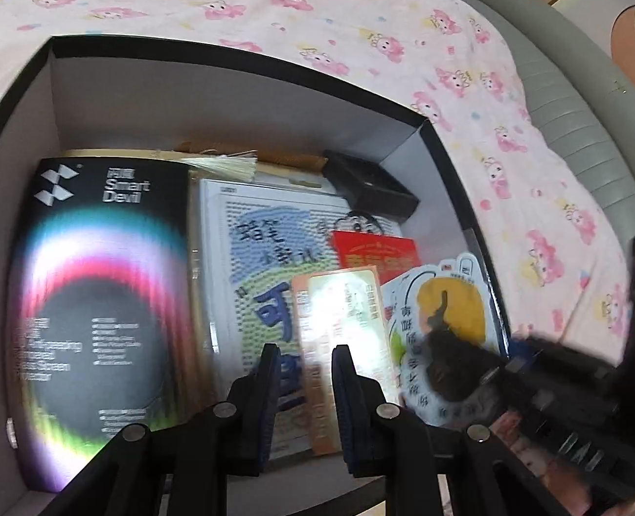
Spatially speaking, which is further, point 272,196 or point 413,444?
point 272,196

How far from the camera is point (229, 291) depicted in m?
0.162

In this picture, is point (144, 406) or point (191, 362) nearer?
point (144, 406)

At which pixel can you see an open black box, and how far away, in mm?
(226,80), 163 mm

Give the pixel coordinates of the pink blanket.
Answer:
(475, 56)

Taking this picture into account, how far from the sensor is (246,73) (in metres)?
0.162

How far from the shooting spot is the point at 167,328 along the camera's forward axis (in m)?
0.133

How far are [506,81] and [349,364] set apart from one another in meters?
0.850

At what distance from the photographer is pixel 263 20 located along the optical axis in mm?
371

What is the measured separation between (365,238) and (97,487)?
21.9cm

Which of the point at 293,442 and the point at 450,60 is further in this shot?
the point at 450,60

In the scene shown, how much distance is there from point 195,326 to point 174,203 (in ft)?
0.239

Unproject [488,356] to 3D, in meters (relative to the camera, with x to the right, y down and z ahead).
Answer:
(0.080, 0.044, 0.118)

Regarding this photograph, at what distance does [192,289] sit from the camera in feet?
0.492

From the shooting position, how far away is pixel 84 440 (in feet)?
0.287

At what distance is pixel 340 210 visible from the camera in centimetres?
22.8

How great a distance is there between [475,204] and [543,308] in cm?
17.3

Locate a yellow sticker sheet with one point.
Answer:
(451, 310)

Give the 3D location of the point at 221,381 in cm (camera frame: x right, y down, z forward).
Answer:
(-4.9, 6.3, 14.0)

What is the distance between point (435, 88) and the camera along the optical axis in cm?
47.7

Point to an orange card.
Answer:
(344, 337)
